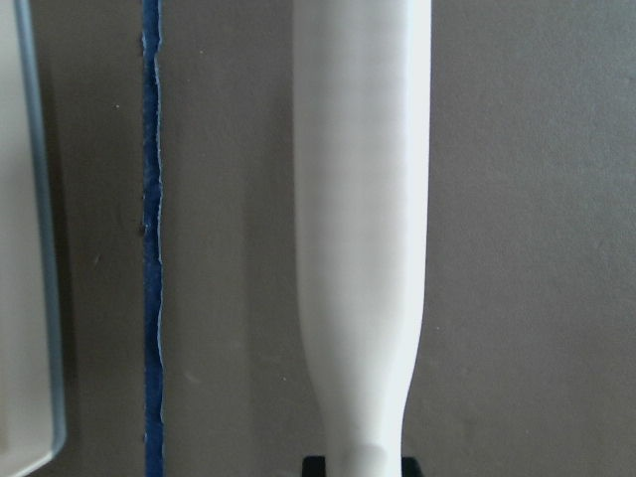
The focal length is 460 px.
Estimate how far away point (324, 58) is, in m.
0.132
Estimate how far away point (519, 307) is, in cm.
23.5
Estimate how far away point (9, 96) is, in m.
0.230
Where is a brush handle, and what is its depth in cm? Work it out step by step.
Location: (361, 50)
Opposite edges: (296, 238), (424, 238)
Span in the image = 424 - 296 = 128 px
True span ~ 3.9 cm
Depth = focal length * true span / span in the image = 460 * 3.9 / 128 = 14.0 cm
